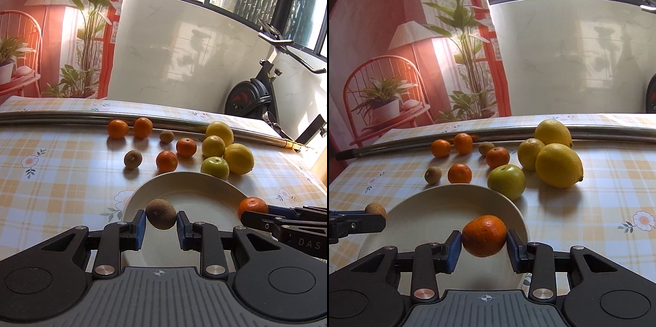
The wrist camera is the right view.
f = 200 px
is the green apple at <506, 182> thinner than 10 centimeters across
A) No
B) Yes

B) Yes

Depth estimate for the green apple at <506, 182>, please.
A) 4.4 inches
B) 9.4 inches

B) 9.4 inches

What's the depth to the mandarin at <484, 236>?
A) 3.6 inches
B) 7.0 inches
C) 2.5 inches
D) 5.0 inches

D) 5.0 inches

